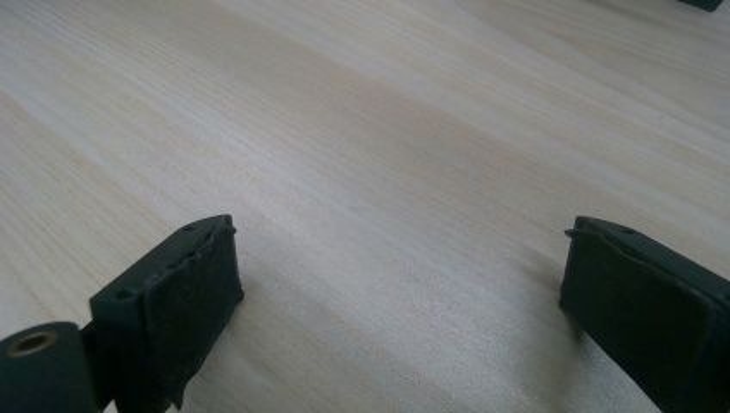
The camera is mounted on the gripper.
[request] Which is closer to the camera if you compare pixel x=321, y=83 and pixel x=644, y=312?
[reply] Pixel x=644, y=312
[request] From the camera's viewpoint, is pixel x=169, y=35 closer in than pixel x=372, y=217?
[reply] Nope
[request] What is the distance between the camera and pixel x=663, y=42? Answer in inches. Roughly is fine.
[reply] 6 inches
